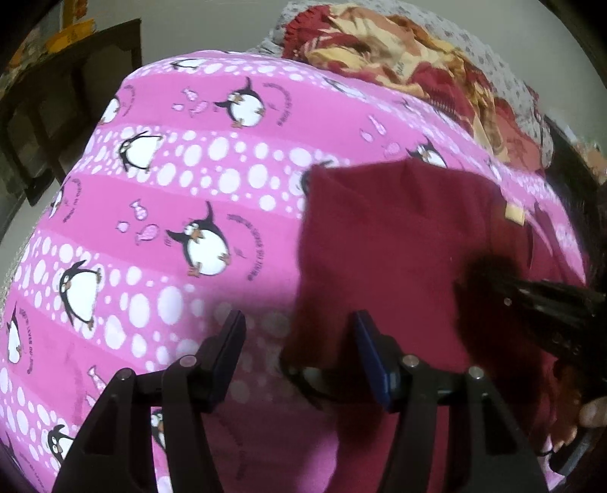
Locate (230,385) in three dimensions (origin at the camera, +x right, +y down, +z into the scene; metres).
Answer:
(-0.042, 0.080, 0.121)

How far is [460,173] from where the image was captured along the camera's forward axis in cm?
17.7

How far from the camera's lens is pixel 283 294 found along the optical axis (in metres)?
0.156

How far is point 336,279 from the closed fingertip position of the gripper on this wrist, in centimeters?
3.1

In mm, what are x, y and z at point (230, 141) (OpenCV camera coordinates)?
(-61, -100, 183)

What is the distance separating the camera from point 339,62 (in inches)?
10.81

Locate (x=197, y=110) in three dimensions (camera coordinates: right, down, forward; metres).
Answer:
(-0.101, -0.142, 0.182)

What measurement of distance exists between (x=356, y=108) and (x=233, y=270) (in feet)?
0.597

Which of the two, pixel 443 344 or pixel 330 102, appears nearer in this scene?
pixel 443 344

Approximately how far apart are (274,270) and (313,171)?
0.270ft

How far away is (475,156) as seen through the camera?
26.9 centimetres

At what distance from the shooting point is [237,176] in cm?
18.1

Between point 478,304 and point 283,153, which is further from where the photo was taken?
point 283,153

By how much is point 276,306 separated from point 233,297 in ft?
0.096

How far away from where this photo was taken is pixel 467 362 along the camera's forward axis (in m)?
0.127

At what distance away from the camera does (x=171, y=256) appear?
5.85 inches

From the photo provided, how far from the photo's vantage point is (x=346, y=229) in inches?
6.11

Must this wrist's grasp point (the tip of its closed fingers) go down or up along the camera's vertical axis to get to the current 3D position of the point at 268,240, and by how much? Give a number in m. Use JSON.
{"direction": "up", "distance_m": 0.045}

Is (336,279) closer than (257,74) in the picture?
Yes

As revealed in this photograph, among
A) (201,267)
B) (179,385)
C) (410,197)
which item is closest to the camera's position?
(179,385)

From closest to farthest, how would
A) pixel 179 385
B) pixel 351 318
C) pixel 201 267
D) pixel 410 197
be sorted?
1. pixel 179 385
2. pixel 351 318
3. pixel 201 267
4. pixel 410 197

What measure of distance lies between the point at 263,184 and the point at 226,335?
0.423ft

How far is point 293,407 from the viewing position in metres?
0.120

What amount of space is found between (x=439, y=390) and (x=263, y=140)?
21.0 centimetres

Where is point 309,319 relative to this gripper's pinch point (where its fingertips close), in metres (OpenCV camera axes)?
(0.006, 0.003, 0.001)

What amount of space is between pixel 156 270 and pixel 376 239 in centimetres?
15.9

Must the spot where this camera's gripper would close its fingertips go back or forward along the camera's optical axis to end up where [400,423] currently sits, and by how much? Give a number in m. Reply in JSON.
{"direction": "back", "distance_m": 0.081}
